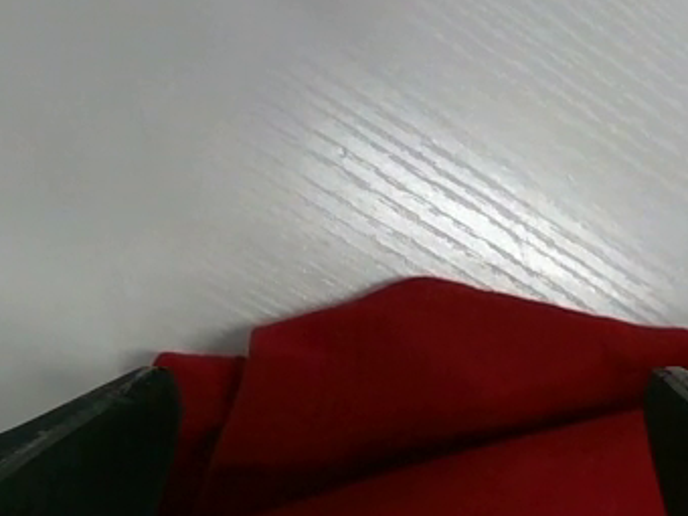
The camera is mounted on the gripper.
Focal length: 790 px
[request] What is the depth value of point (x=71, y=438)? Reply in plain English.
[reply] From where the picture was taken, point (x=71, y=438) is about 4.4 inches away.
[request] How far back from the lens is point (x=541, y=340)? Reply in plain English.
[reply] Point (x=541, y=340) is at a depth of 7.5 inches.
[request] Compare the depth of point (x=193, y=156) and point (x=620, y=179). Which is farther? Reply in plain English.
[reply] Measured from the camera, the farther of point (x=193, y=156) and point (x=620, y=179) is point (x=620, y=179).
[request] Range to point (x=423, y=264)? Reply in plain English.
[reply] From the viewpoint of this photo, point (x=423, y=264) is 7.9 inches away.
[request] Would point (x=304, y=237) be more than 19 inches from the camera in this shot? Answer yes or no.
[reply] no
[request] Give me the direct distance from point (x=71, y=438) to point (x=482, y=144). Reply in plain English.
[reply] The distance from point (x=71, y=438) to point (x=482, y=144) is 5.1 inches.
